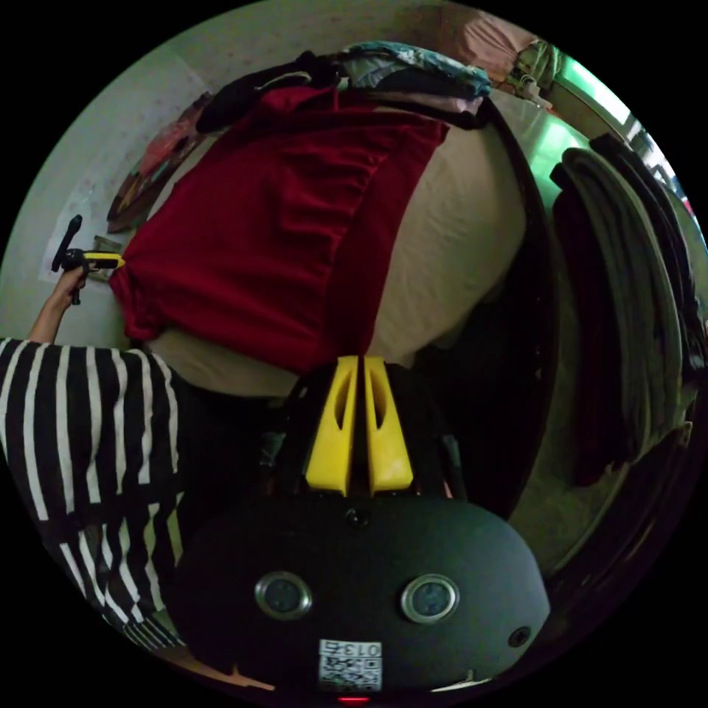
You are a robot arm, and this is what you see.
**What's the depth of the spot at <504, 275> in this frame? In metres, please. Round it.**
The spot at <504, 275> is at a depth of 0.21 m.

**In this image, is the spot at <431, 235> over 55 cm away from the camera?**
no

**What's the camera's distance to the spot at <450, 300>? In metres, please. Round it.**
In this image, the depth of the spot at <450, 300> is roughly 0.22 m.

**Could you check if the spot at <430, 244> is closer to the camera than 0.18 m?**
no

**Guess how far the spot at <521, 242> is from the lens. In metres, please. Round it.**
The distance between the lens and the spot at <521, 242> is 0.21 m.

